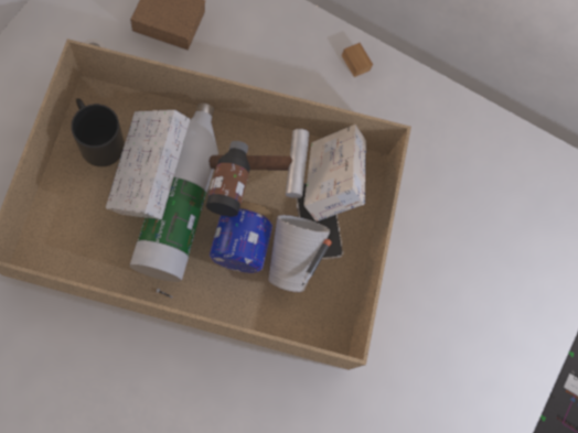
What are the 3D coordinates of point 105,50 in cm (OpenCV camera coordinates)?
(-31.1, -28.2, 109.4)

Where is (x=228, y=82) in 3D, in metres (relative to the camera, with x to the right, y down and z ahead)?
(-0.101, -0.226, 1.107)

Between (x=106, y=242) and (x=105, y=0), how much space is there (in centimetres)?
49.0

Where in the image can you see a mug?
(97, 131)

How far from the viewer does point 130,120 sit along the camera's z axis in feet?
3.899

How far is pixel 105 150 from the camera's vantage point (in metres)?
1.092

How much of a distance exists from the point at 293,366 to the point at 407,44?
0.814 m

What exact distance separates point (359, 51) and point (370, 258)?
0.400 m

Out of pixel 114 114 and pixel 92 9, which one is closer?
pixel 114 114

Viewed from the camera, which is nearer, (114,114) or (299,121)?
(114,114)

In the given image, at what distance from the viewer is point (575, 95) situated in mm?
1411

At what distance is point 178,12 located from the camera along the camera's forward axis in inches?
48.07

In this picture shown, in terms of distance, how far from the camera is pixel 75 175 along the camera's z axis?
114.5cm

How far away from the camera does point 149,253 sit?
103.7 centimetres

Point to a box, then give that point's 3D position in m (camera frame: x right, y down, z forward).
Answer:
[148, 163], at (-0.228, -0.086, 1.057)

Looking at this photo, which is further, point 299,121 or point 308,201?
point 299,121

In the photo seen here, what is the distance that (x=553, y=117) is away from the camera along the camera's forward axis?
1.504 m

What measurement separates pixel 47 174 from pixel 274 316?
0.468 meters

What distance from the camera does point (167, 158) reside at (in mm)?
1054

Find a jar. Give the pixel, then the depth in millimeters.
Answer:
(243, 239), 1061 millimeters
